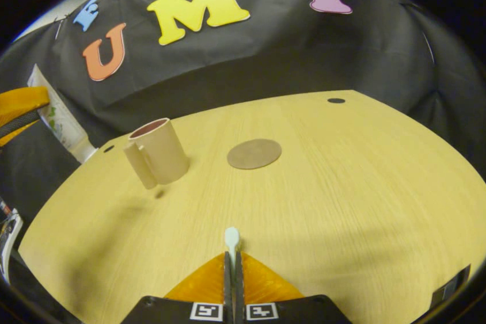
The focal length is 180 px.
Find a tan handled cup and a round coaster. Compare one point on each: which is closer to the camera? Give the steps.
Tan handled cup: at (154, 149), depth ≈ 26.8 cm
Round coaster: at (255, 152), depth ≈ 32.9 cm
Compare the depths: 26.8 < 32.9
Answer: tan handled cup
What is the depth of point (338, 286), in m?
0.11
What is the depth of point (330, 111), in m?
0.41
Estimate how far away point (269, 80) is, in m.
0.57
